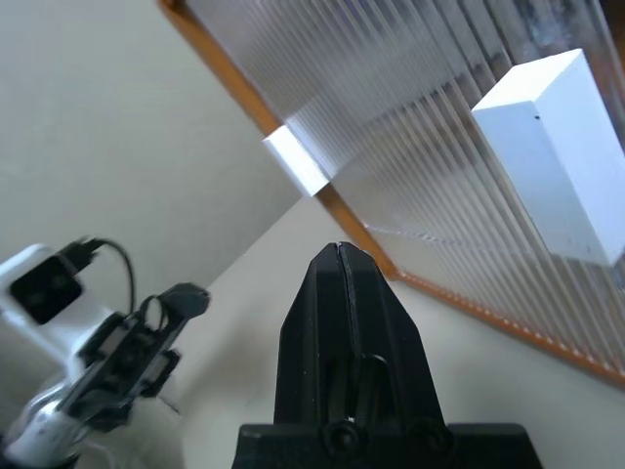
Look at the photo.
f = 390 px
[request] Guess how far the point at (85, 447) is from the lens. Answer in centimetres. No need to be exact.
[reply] It's 33 cm away.
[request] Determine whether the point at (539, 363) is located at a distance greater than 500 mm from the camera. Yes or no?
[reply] no
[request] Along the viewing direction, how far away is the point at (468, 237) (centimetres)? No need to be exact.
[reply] I'd say 20 cm.
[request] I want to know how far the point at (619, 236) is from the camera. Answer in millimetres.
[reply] Maybe 106 mm.
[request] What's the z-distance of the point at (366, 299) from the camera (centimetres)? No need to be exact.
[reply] 8 cm, roughly.
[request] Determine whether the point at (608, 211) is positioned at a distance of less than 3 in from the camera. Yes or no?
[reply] no
